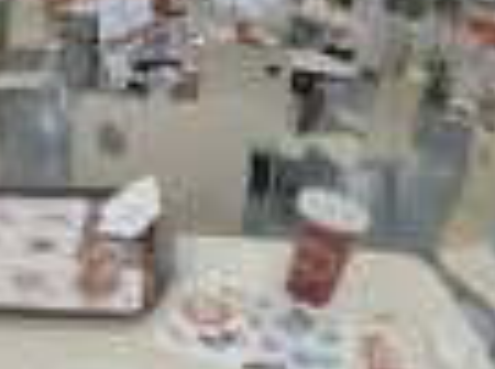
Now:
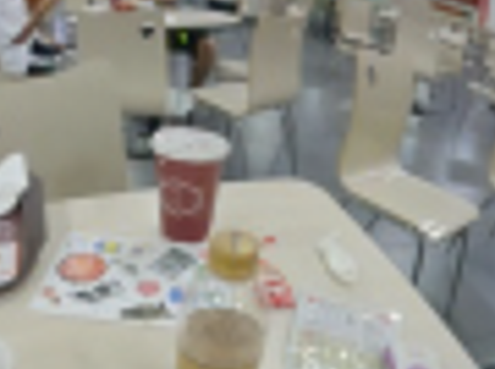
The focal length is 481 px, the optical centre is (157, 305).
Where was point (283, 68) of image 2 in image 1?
[397, 131]
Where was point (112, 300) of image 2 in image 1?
[235, 350]
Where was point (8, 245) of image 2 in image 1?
[134, 271]
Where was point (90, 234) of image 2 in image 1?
[217, 276]
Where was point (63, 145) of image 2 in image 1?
[189, 175]
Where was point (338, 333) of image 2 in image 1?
out of view
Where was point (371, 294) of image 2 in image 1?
out of view
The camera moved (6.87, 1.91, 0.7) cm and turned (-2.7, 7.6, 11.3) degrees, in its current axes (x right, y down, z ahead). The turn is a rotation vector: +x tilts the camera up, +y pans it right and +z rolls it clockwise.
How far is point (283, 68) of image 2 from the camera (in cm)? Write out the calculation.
In image 1: (397, 131)
Lens distortion: too large to triangulate
Depth ≈ 182.8 cm
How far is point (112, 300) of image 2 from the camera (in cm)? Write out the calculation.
In image 1: (235, 350)
Lens distortion: small
Without the rotation = (235, 350) rotated by (2.7, -7.6, -11.3) degrees = (176, 317)
Disparity in x = 176 − 112 = 64 px
Pixels from centre = 176 − 157 = 19 px
Depth = (focal length × move right − pixels from centre × move ahead) ÷ disparity = (481 × 6.87 − 19 × 0.7) ÷ 64 = (3304.47 − 13.3) ÷ 64 = 3291.17 ÷ 64 = 51.4 cm
